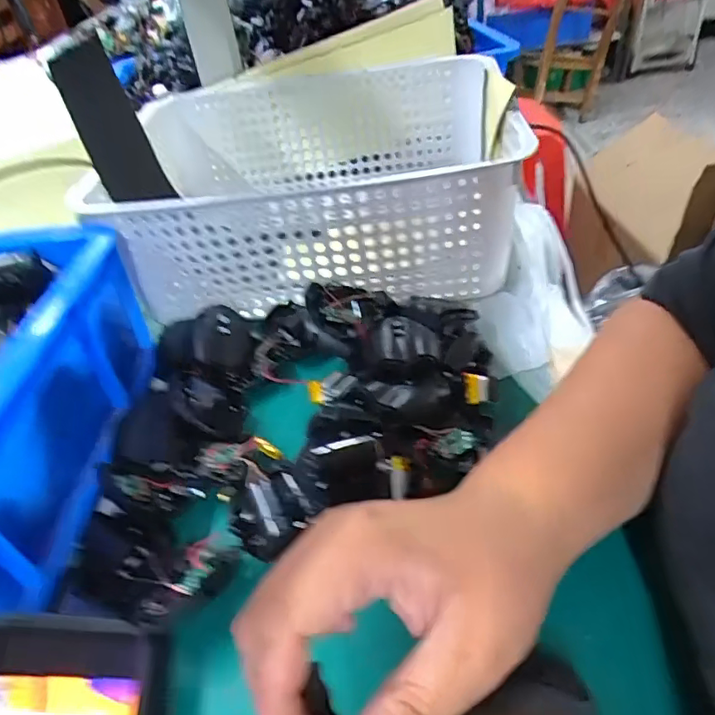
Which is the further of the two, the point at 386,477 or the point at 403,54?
the point at 403,54

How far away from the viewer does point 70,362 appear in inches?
14.78

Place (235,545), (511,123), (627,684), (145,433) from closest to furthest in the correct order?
1. (627,684)
2. (235,545)
3. (145,433)
4. (511,123)

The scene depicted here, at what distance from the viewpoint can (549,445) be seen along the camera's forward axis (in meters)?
0.26

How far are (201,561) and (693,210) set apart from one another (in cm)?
105.6

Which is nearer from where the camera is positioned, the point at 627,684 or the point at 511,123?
the point at 627,684

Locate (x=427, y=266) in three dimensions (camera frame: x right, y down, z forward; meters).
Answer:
(0.056, -0.072, 0.447)

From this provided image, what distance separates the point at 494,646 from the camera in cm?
18.0

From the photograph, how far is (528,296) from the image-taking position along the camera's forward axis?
460 millimetres

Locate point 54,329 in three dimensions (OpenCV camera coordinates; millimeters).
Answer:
(-193, -18, 359)

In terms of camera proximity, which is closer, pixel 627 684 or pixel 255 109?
pixel 627 684

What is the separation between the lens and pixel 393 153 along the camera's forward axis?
643mm

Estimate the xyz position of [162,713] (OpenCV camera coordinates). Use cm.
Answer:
(-8.9, 16.3, 25.8)

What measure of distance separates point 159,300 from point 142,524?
0.696ft

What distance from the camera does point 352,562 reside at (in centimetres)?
17.7

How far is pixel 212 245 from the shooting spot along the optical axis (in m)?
0.43

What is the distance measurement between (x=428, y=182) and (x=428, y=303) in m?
0.09

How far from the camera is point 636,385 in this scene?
26.9cm

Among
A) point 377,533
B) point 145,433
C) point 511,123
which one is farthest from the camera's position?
point 511,123

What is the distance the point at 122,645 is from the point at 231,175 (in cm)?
51.2

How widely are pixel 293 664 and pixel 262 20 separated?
0.96 metres

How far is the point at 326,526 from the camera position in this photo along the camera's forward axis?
0.20 metres

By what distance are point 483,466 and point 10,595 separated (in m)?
0.27
